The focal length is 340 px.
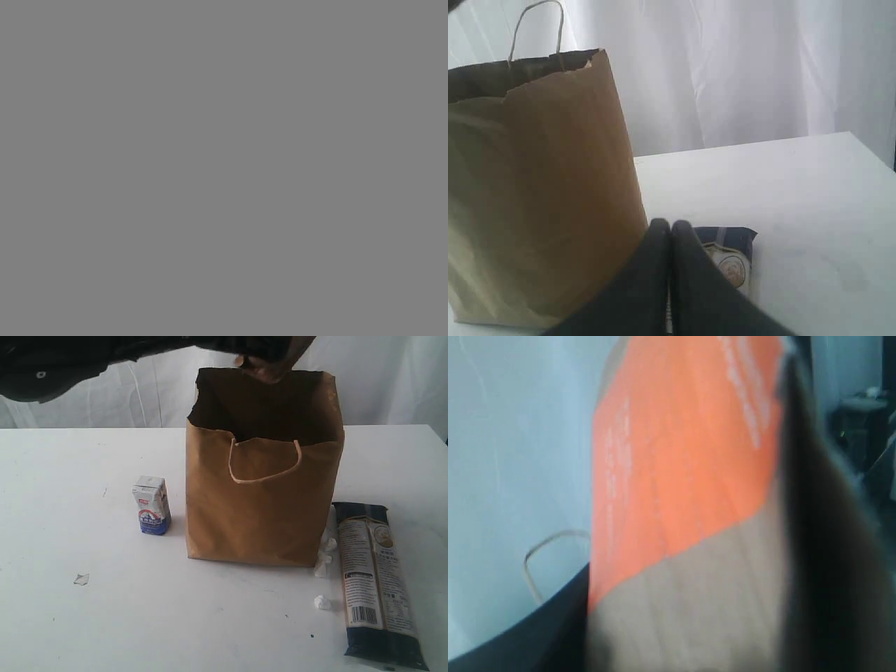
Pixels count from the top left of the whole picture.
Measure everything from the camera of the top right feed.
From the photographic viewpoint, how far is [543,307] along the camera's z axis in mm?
339

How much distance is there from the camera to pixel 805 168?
1.979 feet

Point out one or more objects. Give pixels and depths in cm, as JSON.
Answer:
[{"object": "bag", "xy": [540, 182], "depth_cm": 27.2}, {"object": "pasta packet", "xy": [731, 252], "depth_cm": 39.0}]

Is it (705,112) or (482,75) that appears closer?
(482,75)

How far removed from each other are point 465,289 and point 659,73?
0.556 meters

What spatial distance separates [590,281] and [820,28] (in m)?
0.624

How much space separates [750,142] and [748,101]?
10.2 cm

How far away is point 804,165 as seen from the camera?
24.07 inches

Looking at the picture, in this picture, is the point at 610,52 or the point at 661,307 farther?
the point at 610,52

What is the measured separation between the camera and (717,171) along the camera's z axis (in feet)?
2.118

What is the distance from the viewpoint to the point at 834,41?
688 mm

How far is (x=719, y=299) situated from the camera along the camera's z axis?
72 millimetres

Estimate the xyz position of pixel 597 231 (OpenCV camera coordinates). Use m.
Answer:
(-0.070, 0.073, 0.324)

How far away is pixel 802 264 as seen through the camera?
0.400m

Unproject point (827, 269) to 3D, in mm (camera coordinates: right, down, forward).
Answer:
(172, 130, 386)

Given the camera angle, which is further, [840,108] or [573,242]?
[840,108]

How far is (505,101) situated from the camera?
24.0 centimetres
